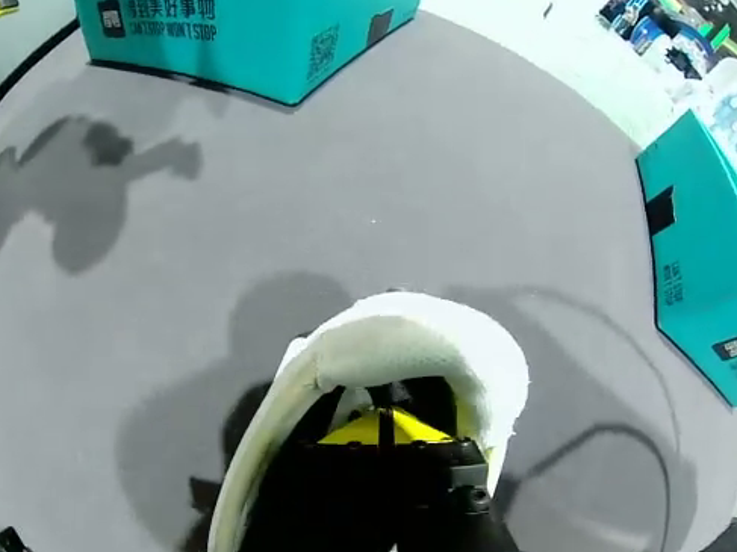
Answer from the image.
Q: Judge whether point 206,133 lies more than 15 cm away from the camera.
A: Yes
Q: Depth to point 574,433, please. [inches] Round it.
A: 7 in
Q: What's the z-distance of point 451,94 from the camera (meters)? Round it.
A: 0.28 m
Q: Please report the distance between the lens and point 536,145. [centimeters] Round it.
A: 27 cm
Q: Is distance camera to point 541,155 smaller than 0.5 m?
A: Yes
